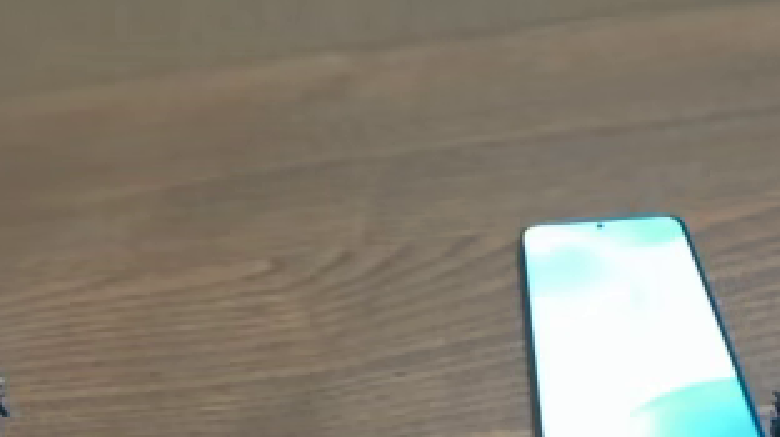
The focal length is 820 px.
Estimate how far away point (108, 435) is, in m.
0.322
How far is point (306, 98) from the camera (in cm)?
55.6
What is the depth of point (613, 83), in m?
0.513
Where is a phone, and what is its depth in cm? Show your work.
Location: (648, 430)
Opposite edges: (532, 387), (739, 370)
Span in the image = sqrt((739 - 532)^2 + (387 - 370)^2) = 208 px
True span: about 7.5 cm
Depth = focal length * true span / span in the image = 820 * 7.5 / 208 = 29.6 cm
